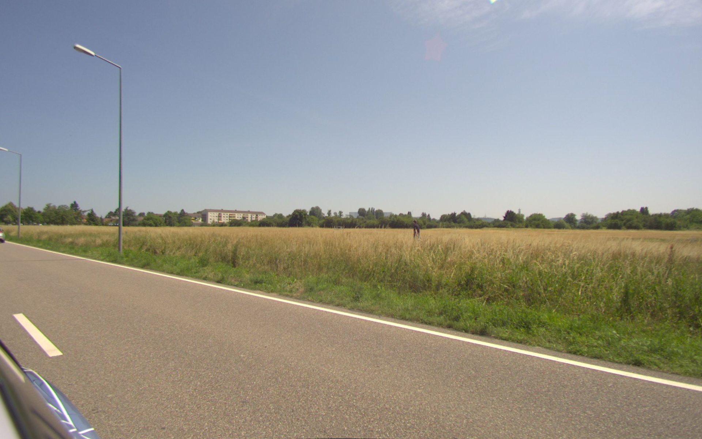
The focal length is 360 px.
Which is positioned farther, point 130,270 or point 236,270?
point 130,270

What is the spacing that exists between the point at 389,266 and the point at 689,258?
19.0 feet

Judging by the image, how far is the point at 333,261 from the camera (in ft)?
32.1

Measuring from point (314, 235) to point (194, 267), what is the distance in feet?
16.6

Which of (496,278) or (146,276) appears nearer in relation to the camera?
(496,278)

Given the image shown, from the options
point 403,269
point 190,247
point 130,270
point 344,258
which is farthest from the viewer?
point 190,247

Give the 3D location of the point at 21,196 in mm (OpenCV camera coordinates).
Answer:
(-32287, -2137, 36277)

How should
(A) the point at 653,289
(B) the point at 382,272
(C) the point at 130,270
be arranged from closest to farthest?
(A) the point at 653,289 < (B) the point at 382,272 < (C) the point at 130,270

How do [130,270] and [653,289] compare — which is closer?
[653,289]

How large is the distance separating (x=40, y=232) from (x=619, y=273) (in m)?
46.5

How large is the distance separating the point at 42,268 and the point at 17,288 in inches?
197

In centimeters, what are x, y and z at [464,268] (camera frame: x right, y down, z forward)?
(234, 95, 718)

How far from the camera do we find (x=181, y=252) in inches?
604

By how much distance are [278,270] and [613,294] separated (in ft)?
24.7

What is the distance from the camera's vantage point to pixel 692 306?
15.7 ft

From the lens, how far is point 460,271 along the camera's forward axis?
7655 millimetres

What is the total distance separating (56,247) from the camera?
2363 cm

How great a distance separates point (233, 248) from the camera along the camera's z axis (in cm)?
1162

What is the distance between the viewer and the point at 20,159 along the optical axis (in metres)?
36.1

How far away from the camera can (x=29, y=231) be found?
4270 cm

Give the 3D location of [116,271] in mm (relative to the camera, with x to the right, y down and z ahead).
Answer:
(-7370, 1667, 11723)

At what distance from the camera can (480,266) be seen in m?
7.87

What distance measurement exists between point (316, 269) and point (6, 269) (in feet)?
37.4
